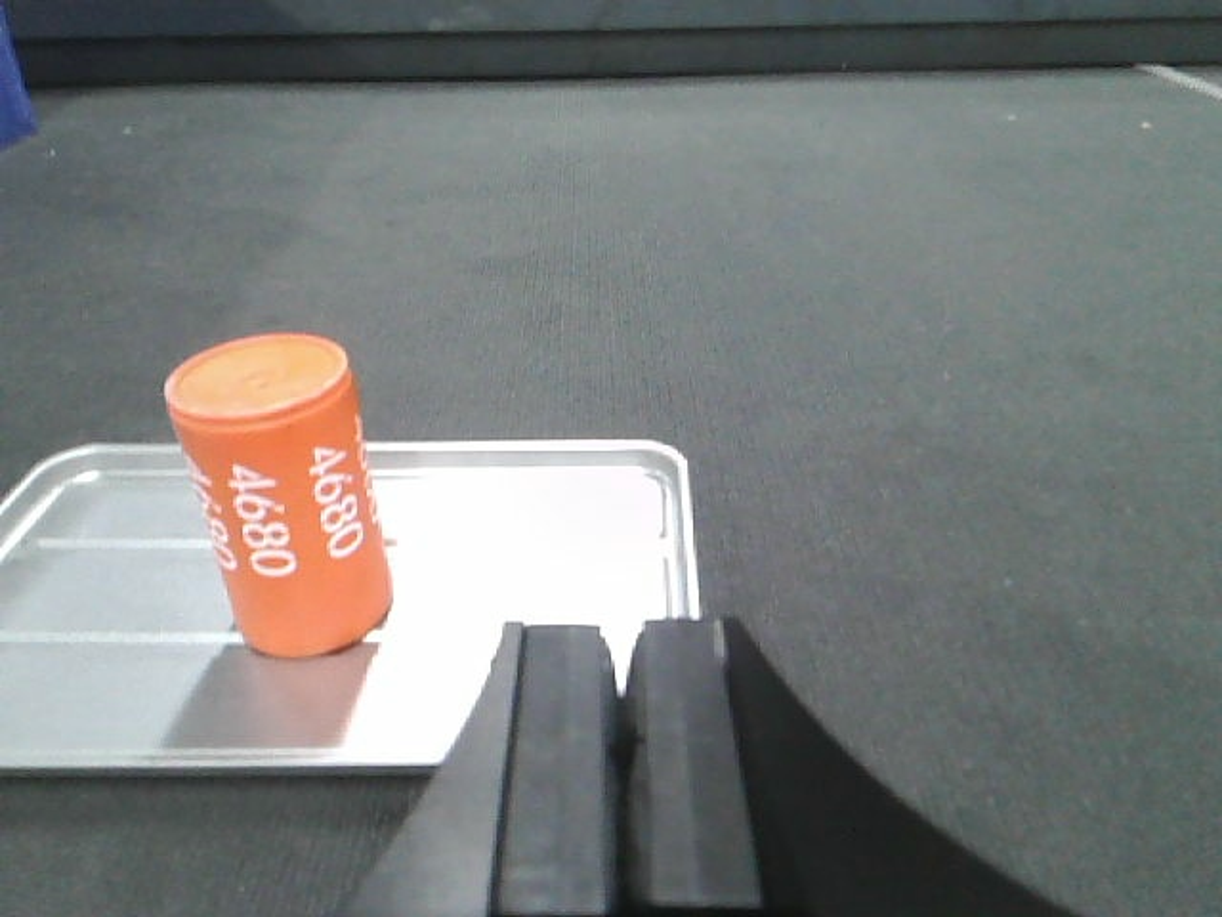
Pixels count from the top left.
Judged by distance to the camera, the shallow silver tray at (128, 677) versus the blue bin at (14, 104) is closer.
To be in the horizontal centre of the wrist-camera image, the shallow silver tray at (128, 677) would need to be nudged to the right.
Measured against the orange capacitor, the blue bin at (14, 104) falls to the left in the image.
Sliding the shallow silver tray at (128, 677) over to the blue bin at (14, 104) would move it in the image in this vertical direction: up.
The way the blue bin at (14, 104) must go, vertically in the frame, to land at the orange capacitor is down.
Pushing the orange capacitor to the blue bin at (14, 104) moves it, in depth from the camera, farther
